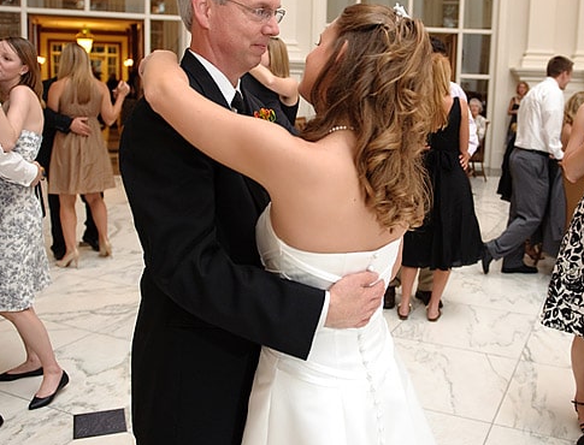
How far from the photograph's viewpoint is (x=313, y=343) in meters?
1.32

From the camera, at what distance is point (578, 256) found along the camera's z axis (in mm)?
2628

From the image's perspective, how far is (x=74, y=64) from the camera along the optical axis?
5116 mm

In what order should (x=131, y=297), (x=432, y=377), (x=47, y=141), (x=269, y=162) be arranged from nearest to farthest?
(x=269, y=162) < (x=432, y=377) < (x=131, y=297) < (x=47, y=141)

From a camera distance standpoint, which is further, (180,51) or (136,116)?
(180,51)

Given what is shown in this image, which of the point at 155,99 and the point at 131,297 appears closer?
the point at 155,99

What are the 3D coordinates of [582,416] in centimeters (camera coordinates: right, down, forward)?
(114, 76, 276)

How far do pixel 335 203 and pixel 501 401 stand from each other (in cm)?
211

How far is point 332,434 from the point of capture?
4.33 feet

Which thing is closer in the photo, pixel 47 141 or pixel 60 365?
pixel 60 365

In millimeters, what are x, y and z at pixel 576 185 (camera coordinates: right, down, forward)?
(1783, -230, 4403)

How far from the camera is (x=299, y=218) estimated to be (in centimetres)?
124

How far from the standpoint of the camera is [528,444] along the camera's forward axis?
8.72 ft

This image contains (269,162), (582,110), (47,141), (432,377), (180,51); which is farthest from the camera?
(180,51)

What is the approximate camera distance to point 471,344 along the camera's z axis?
3.69 m

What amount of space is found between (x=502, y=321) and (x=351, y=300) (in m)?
3.00

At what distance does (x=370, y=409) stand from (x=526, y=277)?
3.97 meters

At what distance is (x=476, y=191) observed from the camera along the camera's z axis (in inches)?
340

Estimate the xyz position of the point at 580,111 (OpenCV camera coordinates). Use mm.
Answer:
(993, -383, 2406)

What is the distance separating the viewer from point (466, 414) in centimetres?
287

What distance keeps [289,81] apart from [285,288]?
2.30 meters

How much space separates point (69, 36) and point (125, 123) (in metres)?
11.3

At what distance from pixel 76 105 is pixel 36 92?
77.7 inches
